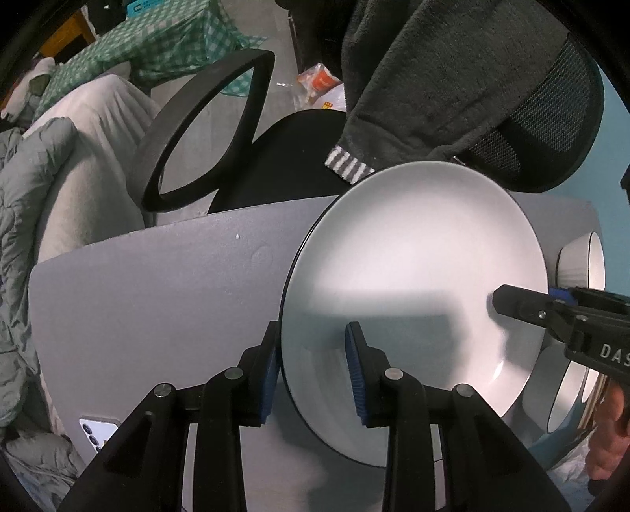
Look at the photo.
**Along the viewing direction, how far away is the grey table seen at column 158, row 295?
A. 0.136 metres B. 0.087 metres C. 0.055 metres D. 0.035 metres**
A.

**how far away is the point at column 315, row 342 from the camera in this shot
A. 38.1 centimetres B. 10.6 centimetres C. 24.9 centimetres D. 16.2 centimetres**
B.

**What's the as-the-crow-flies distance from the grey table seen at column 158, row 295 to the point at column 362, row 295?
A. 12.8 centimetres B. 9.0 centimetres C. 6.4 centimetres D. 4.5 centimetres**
A.

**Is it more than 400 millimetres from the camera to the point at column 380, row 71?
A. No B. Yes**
A.

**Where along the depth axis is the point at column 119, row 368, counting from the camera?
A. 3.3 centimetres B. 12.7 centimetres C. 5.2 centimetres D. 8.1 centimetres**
B.

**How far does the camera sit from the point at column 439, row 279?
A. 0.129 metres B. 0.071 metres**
A.

